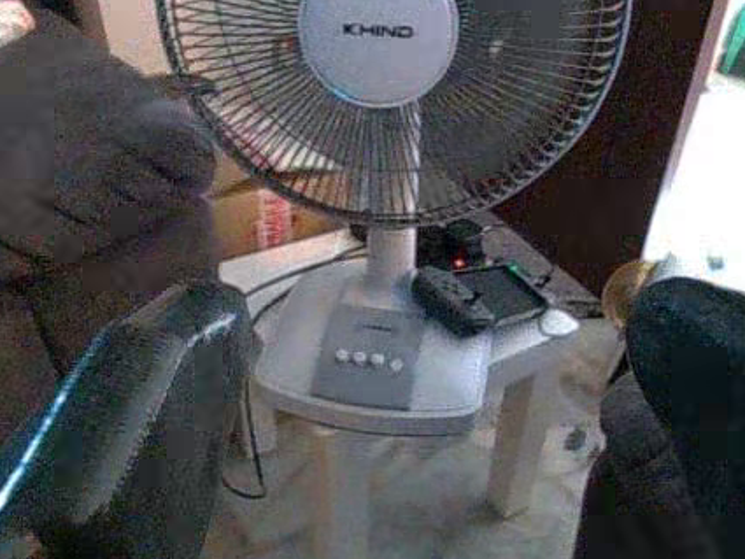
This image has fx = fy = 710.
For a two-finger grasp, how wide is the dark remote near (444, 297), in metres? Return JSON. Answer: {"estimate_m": 0.047}
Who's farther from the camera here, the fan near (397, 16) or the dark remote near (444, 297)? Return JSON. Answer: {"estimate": "dark remote"}
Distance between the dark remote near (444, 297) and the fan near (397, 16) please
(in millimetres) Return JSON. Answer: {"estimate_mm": 358}
